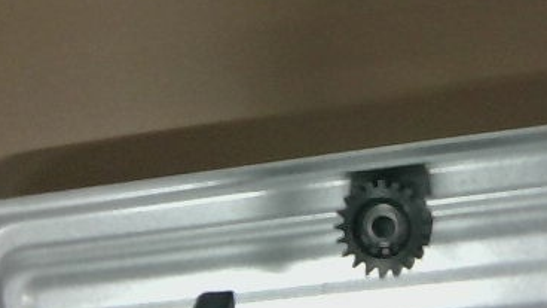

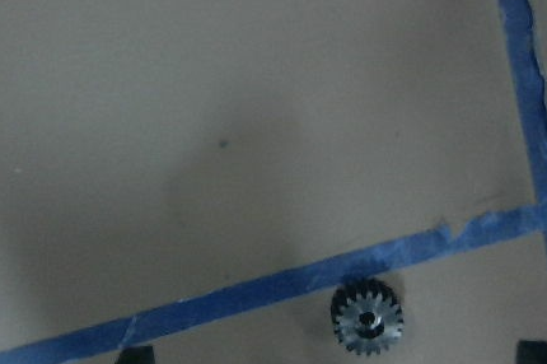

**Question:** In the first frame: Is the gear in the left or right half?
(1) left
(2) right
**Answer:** (2) right

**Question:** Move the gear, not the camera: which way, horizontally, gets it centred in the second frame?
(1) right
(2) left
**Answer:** (2) left

